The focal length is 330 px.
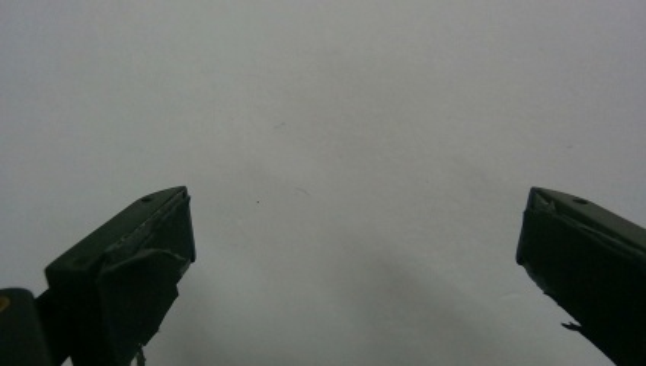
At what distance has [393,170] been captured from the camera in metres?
0.16

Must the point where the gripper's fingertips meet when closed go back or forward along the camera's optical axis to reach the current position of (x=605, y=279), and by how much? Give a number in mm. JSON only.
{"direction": "back", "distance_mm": 50}

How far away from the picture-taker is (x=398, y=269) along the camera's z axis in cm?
14.0

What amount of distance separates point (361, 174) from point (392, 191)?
1.6cm

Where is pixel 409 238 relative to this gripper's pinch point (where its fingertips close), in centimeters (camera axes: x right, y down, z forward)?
(2.9, 1.8, 3.2)

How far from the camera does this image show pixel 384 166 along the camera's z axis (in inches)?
6.24

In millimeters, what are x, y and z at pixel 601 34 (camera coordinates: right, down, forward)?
(159, -85, 188)

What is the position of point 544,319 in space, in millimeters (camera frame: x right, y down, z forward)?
(88, 54, 130)

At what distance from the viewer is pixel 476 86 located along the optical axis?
0.576ft

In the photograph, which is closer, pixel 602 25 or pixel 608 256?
pixel 608 256

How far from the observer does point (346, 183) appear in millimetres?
156

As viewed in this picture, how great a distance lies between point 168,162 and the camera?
0.534 feet

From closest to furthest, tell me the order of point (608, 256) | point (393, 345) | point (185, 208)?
1. point (608, 256)
2. point (185, 208)
3. point (393, 345)

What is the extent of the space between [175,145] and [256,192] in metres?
0.05

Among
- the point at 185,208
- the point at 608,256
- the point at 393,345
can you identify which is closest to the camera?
the point at 608,256

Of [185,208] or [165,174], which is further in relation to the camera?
[165,174]

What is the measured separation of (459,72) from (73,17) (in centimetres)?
23.5

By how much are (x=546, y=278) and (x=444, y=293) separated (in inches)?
2.45

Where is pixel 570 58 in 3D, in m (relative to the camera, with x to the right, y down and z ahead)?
(0.137, -0.068, 0.181)

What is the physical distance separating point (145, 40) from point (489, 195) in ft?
0.68

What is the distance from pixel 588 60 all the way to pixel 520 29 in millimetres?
40

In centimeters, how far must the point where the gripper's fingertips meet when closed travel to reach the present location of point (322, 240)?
3.9

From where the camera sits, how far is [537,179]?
0.15 meters

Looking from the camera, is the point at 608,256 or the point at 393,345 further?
the point at 393,345

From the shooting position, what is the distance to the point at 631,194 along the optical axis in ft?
0.49

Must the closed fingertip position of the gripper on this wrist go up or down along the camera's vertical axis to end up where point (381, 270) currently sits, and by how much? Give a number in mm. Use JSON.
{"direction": "down", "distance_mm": 31}

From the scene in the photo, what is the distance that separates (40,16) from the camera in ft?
0.68
